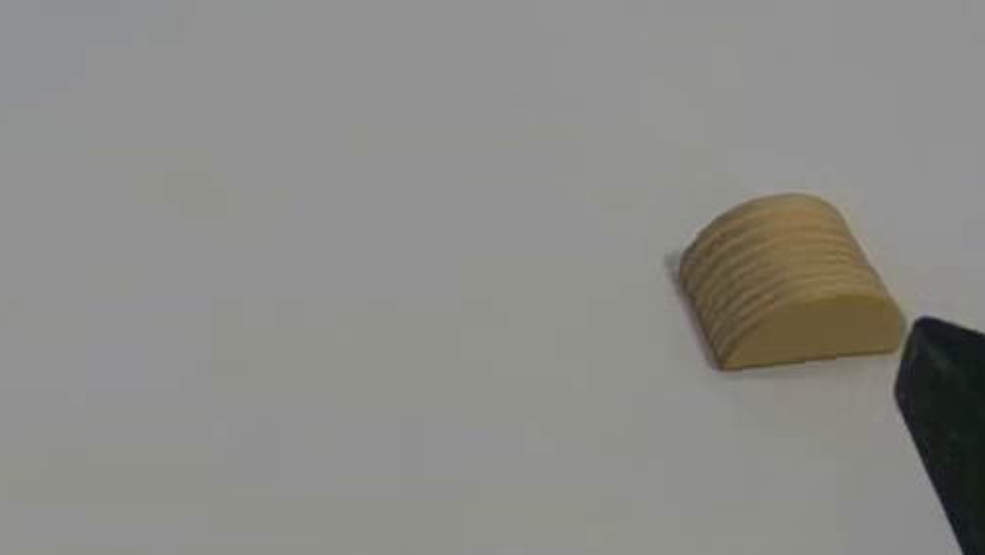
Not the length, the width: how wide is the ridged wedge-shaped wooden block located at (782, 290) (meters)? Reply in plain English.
To fit around the ridged wedge-shaped wooden block located at (782, 290), the fingers should spread 0.035 m.

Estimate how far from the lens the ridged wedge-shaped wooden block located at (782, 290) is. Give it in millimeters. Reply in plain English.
The ridged wedge-shaped wooden block located at (782, 290) is at a depth of 232 mm.

